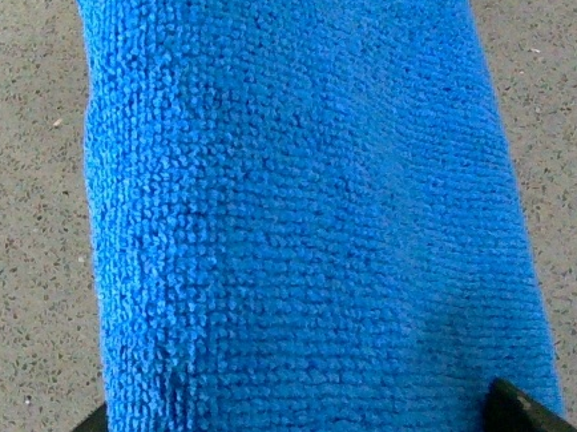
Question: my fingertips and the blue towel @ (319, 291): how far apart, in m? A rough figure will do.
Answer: 0.03 m.

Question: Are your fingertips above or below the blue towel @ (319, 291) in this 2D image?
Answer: Below.

